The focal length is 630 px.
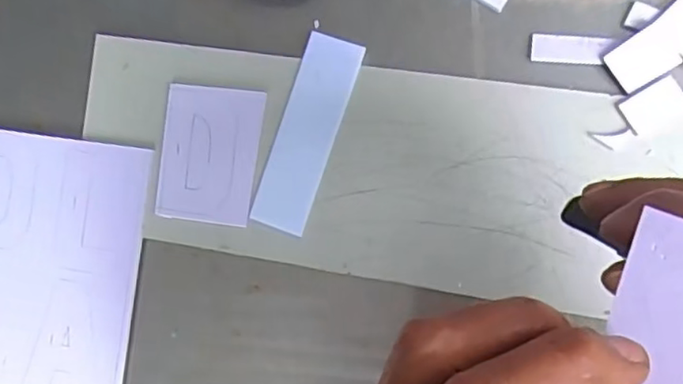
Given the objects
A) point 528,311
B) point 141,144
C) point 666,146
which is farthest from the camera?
point 141,144

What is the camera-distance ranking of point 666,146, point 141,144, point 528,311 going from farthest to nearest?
point 141,144
point 666,146
point 528,311

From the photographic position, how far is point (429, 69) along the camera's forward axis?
41.1 centimetres

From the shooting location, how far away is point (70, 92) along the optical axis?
45.7cm

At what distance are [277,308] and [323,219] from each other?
0.229 ft

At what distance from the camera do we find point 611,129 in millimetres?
388

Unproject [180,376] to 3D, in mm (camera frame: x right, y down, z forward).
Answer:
(-114, 131, 445)

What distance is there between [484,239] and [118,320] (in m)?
0.26

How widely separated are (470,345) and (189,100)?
0.32 meters

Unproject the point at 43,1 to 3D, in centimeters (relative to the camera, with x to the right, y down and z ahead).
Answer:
(-22.3, -14.2, 46.8)

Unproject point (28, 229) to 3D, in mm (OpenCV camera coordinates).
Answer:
(-225, 27, 451)

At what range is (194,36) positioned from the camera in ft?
1.42

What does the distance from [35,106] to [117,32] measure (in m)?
0.08

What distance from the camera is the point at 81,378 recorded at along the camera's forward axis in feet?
1.47

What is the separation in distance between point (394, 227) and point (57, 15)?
11.63 inches

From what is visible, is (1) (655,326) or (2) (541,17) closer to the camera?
(1) (655,326)

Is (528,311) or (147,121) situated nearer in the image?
(528,311)

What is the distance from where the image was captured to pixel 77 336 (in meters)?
0.45

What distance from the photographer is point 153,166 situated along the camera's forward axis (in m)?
0.44

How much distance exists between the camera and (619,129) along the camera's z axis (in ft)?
1.27

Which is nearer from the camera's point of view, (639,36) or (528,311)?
(528,311)

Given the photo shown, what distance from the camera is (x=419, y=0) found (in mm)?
414

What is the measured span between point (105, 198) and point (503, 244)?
0.900 ft
